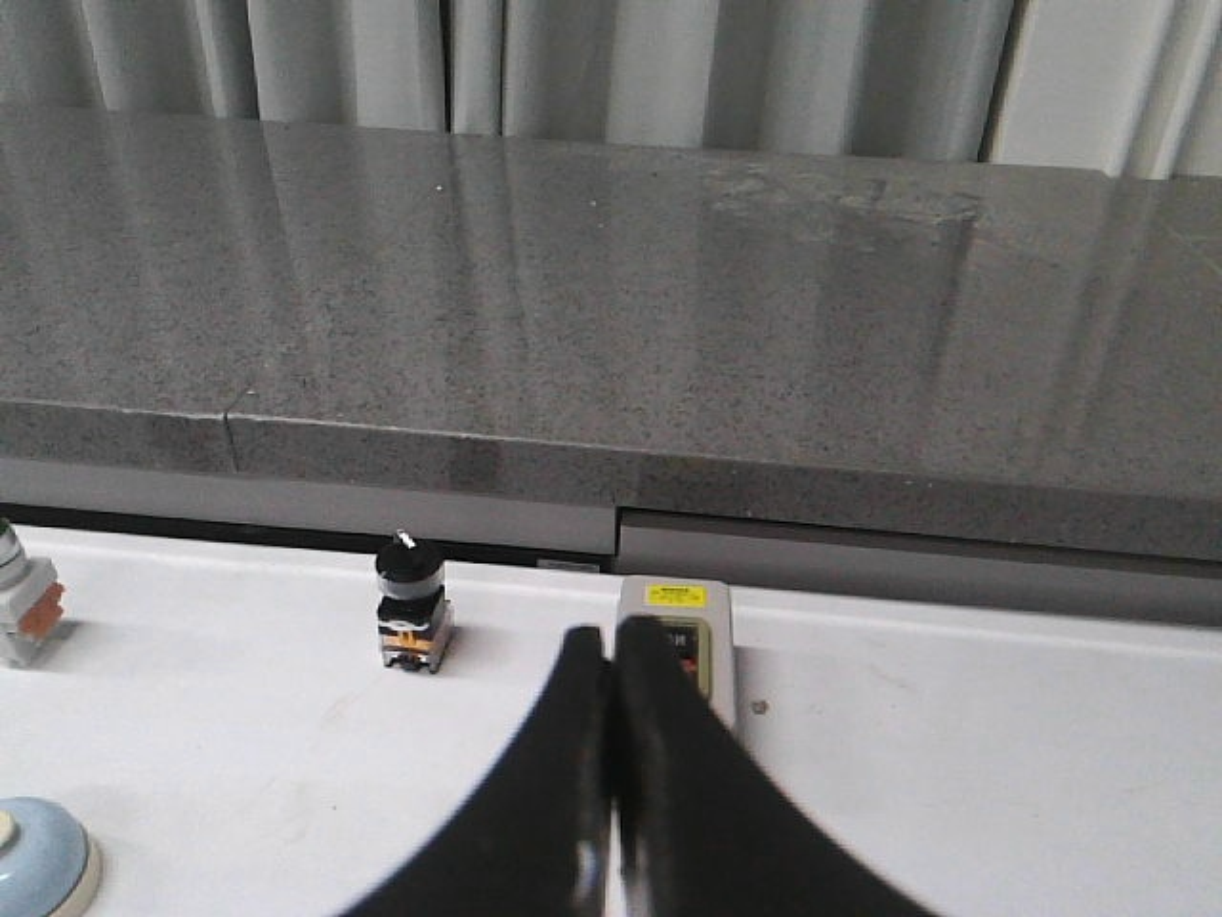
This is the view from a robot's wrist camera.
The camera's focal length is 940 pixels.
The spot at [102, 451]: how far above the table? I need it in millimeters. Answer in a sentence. It's 65 mm up.
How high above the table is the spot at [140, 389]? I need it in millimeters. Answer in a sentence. Its height is 95 mm.
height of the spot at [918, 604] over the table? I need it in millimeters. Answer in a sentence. Its height is 0 mm.
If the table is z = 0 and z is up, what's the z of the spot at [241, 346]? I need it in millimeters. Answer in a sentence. Its height is 94 mm.
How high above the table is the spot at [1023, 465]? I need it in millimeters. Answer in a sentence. Its height is 95 mm.
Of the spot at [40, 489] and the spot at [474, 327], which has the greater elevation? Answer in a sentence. The spot at [474, 327] is higher.
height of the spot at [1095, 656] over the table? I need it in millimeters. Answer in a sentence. It's 0 mm up.
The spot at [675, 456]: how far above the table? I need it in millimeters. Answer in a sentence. It's 93 mm up.
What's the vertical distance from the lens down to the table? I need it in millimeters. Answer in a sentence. The camera is at 374 mm.
